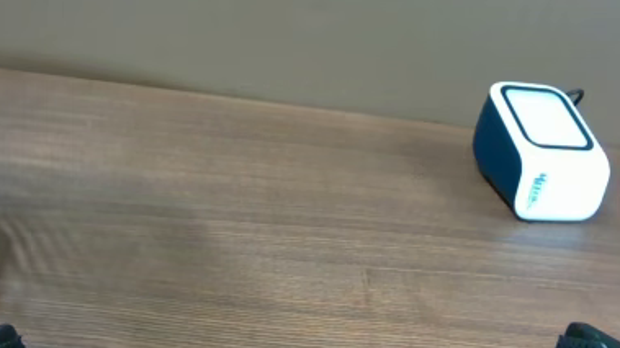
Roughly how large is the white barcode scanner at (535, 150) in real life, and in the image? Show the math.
Actual size ≈ 11.7 cm
Edges: (473, 148), (603, 154)
Apparent size = √((603 − 473)² + (154 − 148)²) = 130 px
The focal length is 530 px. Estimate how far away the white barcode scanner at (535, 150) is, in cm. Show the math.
Depth = focal length × actual size / apparent size = 530 × 11.7 / 130 = 47.7 cm
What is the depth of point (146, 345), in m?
0.30
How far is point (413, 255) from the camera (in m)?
0.41
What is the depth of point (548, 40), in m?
0.59
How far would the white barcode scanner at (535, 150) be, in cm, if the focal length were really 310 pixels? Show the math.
Depth = focal length × actual size / apparent size = 310 × 11.7 / 130 = 27.9 cm
